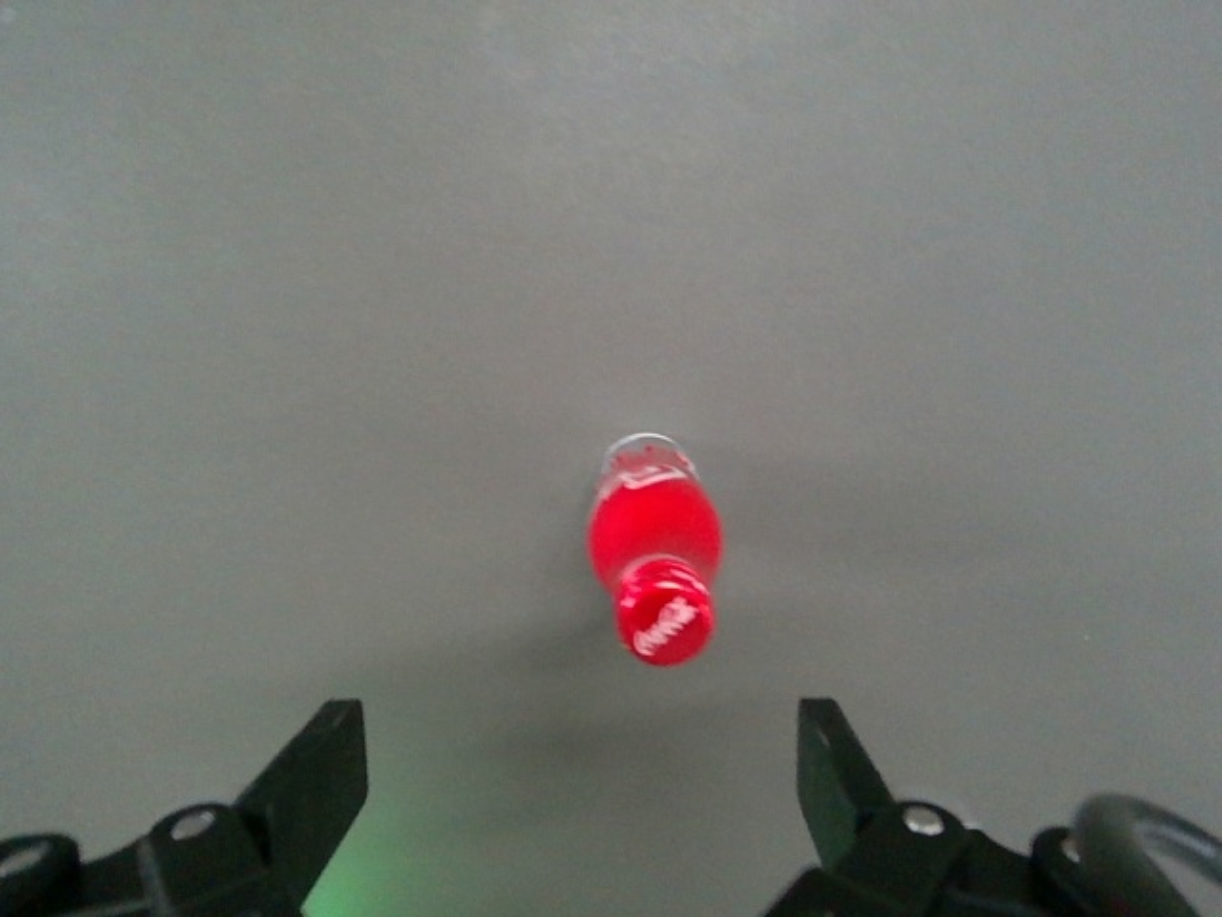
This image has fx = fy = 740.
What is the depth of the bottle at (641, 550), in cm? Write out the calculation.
Actual size: about 4.6 cm
Endpoints: (589, 550), (720, 550)
Apparent size = 720 - 589 = 131 px
Depth = focal length * actual size / apparent size = 740 * 4.6 / 131 = 26.0 cm
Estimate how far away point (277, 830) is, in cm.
10.8
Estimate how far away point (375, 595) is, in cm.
39.5
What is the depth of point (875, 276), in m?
0.371
